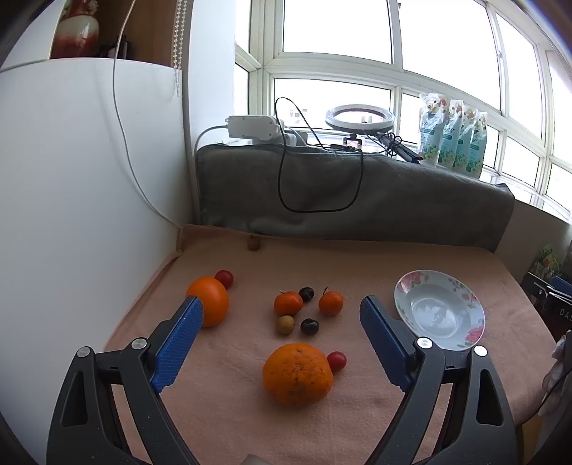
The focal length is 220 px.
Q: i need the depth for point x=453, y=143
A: 46.2 cm from the camera.
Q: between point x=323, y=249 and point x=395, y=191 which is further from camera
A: It's point x=323, y=249.
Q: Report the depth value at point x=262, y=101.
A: About 96.7 cm.
